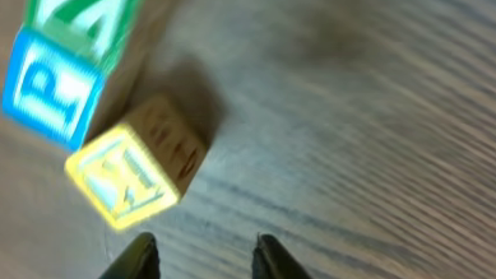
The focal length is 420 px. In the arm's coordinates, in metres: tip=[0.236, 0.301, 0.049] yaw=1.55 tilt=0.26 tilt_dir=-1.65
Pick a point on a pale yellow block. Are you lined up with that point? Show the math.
Pale yellow block: at (134, 167)
Spot straight below the gripper: (245, 143)
Gap right in the image ≈ -0.029 m
Gap up in the image ≈ 0.002 m
Image right, in the arm's axes = (cos(yaw), sin(yaw)) = (cos(1.55), sin(1.55)) = (0.021, 1.000)
Image up, in the arm's axes = (-sin(yaw), cos(yaw)) = (-1.000, 0.021)
Move = gap right * image right + gap up * image up = -0.029 * (0.021, 1.000) + 0.002 * (-1.000, 0.021) = (-0.003, -0.029) m
Goal = tip + move = (0.236, 0.301) + (-0.003, -0.029) = (0.233, 0.272) m
Length of the move = sqrt((-0.003)^2 + (-0.029)^2) = 0.029 m
Lined up (within 0.02 m)? 0.029 >= 0.02, so no
